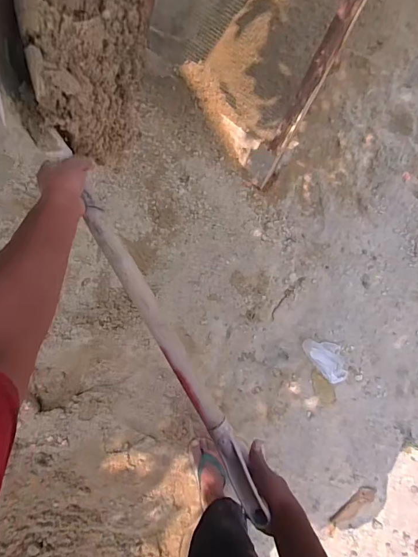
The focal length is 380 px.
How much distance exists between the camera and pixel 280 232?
1.566 meters

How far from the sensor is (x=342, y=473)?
1.368m

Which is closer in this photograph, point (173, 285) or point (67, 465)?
point (67, 465)

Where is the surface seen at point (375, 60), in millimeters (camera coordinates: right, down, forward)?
(715, -937, 1580)

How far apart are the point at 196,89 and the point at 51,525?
5.406ft

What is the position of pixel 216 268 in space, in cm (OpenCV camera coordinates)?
(3.1, -4.0, 148.6)

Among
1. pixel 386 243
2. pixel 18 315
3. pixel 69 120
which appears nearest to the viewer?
pixel 18 315

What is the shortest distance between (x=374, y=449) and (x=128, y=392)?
3.022ft

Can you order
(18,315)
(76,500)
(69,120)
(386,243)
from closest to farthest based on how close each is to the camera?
(18,315) < (69,120) < (76,500) < (386,243)

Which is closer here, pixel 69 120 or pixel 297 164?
pixel 69 120

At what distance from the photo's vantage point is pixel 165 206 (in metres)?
1.502

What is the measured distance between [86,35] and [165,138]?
3.140 feet

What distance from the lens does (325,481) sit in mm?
1358

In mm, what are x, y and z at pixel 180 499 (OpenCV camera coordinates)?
(-98, 754, 1302)

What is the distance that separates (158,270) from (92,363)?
0.415 meters

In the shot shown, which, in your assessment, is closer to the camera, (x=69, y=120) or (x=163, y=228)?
(x=69, y=120)

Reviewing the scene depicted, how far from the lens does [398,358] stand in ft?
4.781

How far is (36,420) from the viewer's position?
123.1cm

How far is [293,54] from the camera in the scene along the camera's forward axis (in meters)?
1.568

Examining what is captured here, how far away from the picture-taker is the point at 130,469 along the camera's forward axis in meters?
1.273

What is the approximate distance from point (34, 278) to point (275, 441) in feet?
3.935

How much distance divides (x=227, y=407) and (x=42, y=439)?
24.71 inches

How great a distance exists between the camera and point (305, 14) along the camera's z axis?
150.8cm
